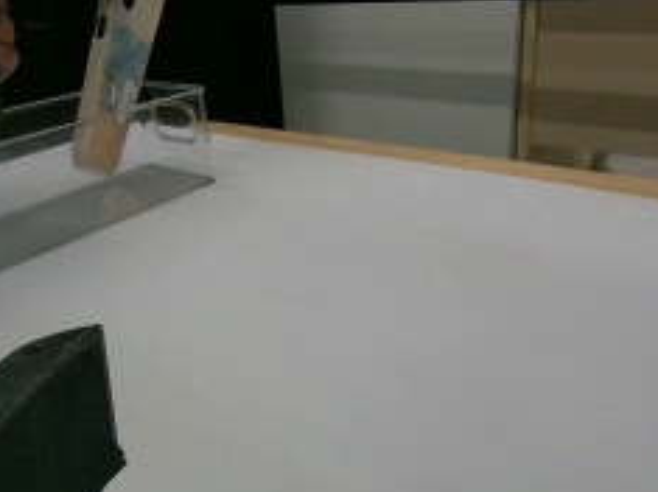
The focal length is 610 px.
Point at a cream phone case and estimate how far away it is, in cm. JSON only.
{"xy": [127, 15], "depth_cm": 43.3}
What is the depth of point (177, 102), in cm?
44.5
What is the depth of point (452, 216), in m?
0.39
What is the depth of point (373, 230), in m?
0.39
